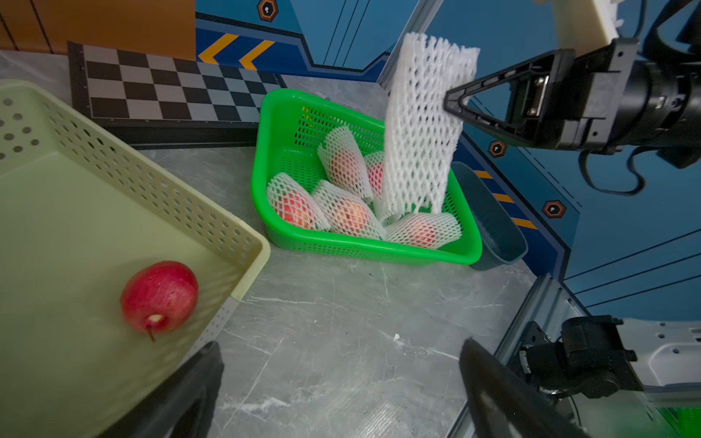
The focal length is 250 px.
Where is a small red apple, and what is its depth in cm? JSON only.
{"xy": [159, 295], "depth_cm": 21.5}
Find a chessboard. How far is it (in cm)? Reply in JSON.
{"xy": [164, 102], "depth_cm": 35.4}
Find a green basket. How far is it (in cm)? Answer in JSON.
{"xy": [298, 117], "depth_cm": 42.6}
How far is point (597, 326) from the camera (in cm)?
34.9
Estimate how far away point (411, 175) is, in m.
0.230
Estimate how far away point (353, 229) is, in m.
0.361
